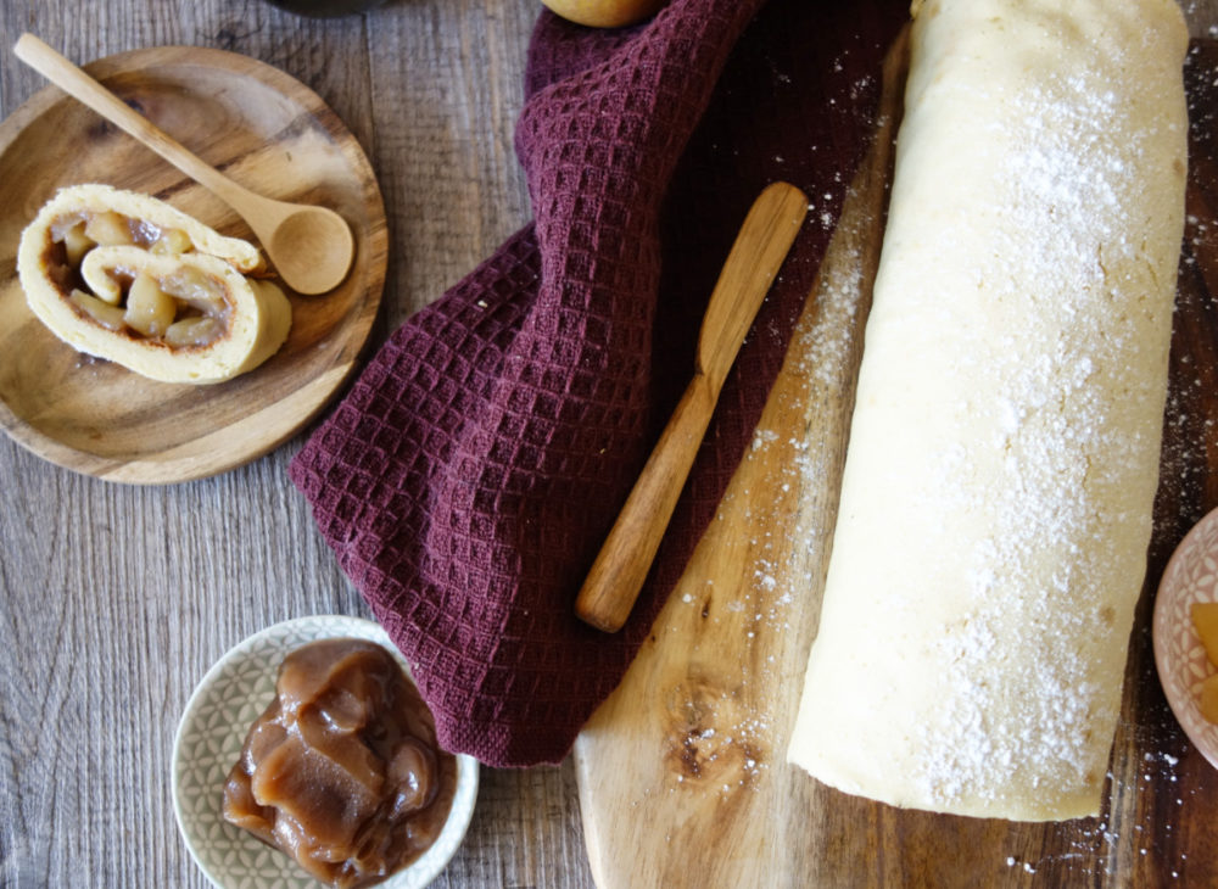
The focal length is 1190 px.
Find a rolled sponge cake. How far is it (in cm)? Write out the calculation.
Pixel: (173, 268)
Edges: (22, 236), (285, 336)
Apparent size = sqrt((285 - 22)^2 + (336 - 236)^2) = 281 px
Real size ≈ 10.0 cm
Depth = focal length * real size / apparent size = 1190 * 10.0 / 281 = 42.3 cm
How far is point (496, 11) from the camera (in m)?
0.457
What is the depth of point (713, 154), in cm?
41.9
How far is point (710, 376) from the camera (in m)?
0.399
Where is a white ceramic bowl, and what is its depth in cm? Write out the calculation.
Pixel: (227, 738)
Edges: (195, 692), (419, 887)
Apparent size = sqrt((419 - 195)^2 + (887 - 692)^2) = 297 px
Real size ≈ 10.4 cm
Depth = focal length * real size / apparent size = 1190 * 10.4 / 297 = 41.7 cm
